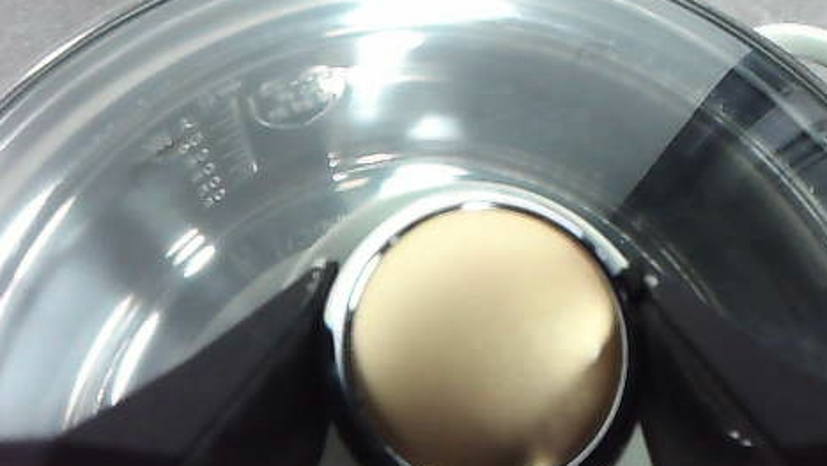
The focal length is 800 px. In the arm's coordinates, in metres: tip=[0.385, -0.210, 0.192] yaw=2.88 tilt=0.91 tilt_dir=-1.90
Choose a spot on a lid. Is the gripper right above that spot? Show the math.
Lid: at (169, 142)
Going straight down, the gripper lands at: (480, 286)
Error right in the picture ≈ -0.076 m
Error up in the picture ≈ 0.058 m
Picture right, in the arm's axes = (cos(yaw), sin(yaw)) = (cos(2.88), sin(2.88)) = (-0.966, 0.259)
Picture up, in the arm's axes = (-sin(yaw), cos(yaw)) = (-0.259, -0.966)
Move = error right × picture right + error up × picture up = -0.076 × (-0.966, 0.259) + 0.058 × (-0.259, -0.966) = (0.058, -0.076) m
Target = tip + move = (0.385, -0.210) + (0.058, -0.076) = (0.443, -0.286) m
Distance to move = √(0.058² + (-0.076)²) = 0.096 m
Lined up (within 0.02 m)? 0.096 ≥ 0.02, so no
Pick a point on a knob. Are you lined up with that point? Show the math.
Knob: at (484, 344)
Going straight down, the gripper lands at: (480, 286)
Error right in the picture ≈ -0.001 m
Error up in the picture ≈ -0.015 m
Picture right, in the arm's axes = (cos(yaw), sin(yaw)) = (cos(2.88), sin(2.88)) = (-0.966, 0.259)
Picture up, in the arm's axes = (-sin(yaw), cos(yaw)) = (-0.259, -0.966)
Move = error right × picture right + error up × picture up = -0.001 × (-0.966, 0.259) + (-0.015) × (-0.259, -0.966) = (0.005, 0.014) m
Target = tip + move = (0.385, -0.210) + (0.005, 0.014) = (0.390, -0.196) m
Distance to move = √(0.005² + 0.014²) = 0.015 m
Lined up (within 0.02 m)? 0.015 < 0.02, so yes
